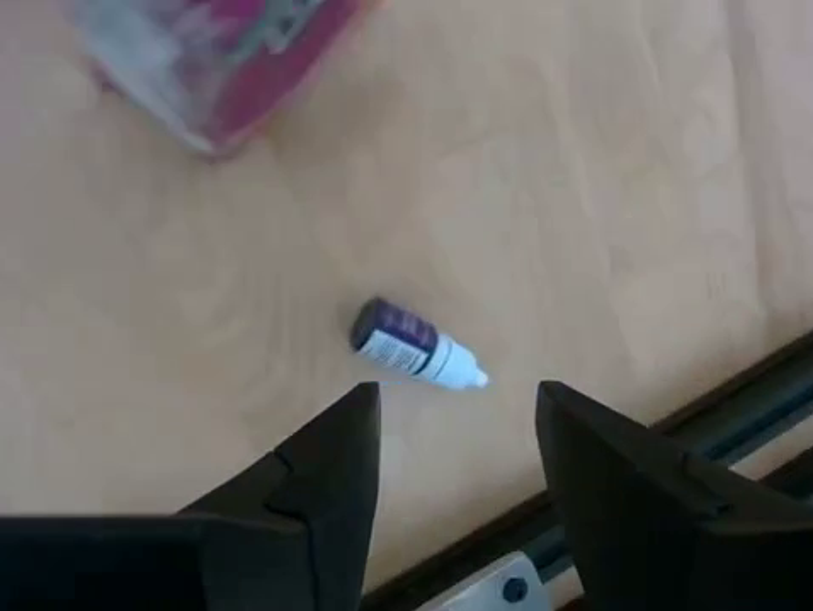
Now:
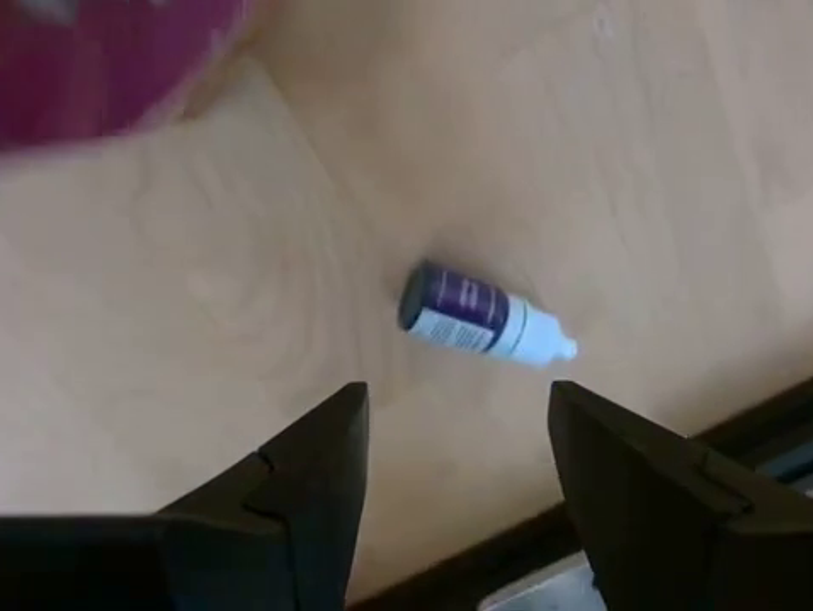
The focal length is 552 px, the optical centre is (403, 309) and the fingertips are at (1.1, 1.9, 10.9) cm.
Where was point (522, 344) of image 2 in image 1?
[445, 370]
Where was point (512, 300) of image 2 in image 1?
[440, 331]
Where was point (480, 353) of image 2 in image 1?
[412, 374]
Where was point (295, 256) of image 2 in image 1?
[270, 284]
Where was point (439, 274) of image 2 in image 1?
[387, 306]
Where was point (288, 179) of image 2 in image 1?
[273, 224]
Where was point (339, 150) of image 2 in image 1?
[316, 207]
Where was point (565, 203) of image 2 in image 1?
[478, 262]
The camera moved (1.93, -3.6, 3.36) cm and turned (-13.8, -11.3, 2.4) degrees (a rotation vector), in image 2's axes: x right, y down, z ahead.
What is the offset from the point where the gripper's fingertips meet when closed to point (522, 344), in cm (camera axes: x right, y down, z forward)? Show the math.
Same point in image 1: (445, 370)
Lens distortion: small
Corrected for the turn = (445, 370) rotated by (13.8, 11.3, -2.4) degrees = (558, 232)
Disparity in y = 232 - 344 = -112 px
Pixels from centre = 232 - 309 = -77 px
Depth = (focal length · move down - pixels from centre · move ahead) / disparity = (552 · (-3.6) - (-77) · 3.36) / (-112) = (-1987.2 - (-258.72)) / (-112) = -1728.48 / (-112) = 15.4 cm
Right of the camera = (x - centre x) · depth / focal length = (522 - 403) · 15.4 / 552 = 3.3 cm
Down from the camera = (y - centre y) · depth / focal length = (344 - 309) · 15.4 / 552 = 1.0 cm
From the fingertips = (right, down, depth) - fingertips = (3.3, 1.0, 15.4) - (1.1, 1.9, 10.9) = (2.2, -0.9, 4.5) cm
Is that point where the fingertips would close? no
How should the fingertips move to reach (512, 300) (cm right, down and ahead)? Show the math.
Same point in image 1: (440, 331)
Lens distortion: small
Corrected for the turn = (440, 331) rotated by (13.8, 11.3, -2.4) degrees = (553, 190)
Disparity in y = 190 - 300 = -110 px
Pixels from centre = 190 - 309 = -119 px
Depth = (focal length · move down - pixels from centre · move ahead) / disparity = (552 · (-3.6) - (-119) · 3.36) / (-110) = (-1987.2 - (-399.84)) / (-110) = -1587.36 / (-110) = 14.4 cm
Right of the camera = (x - centre x) · depth / focal length = (512 - 403) · 14.4 / 552 = 2.8 cm
Down from the camera = (y - centre y) · depth / focal length = (300 - 309) · 14.4 / 552 = -0.2 cm
From the fingertips = (right, down, depth) - fingertips = (2.8, -0.2, 14.4) - (1.1, 1.9, 10.9) = (1.7, -2.1, 3.5) cm
Is that point where the fingertips would close? no
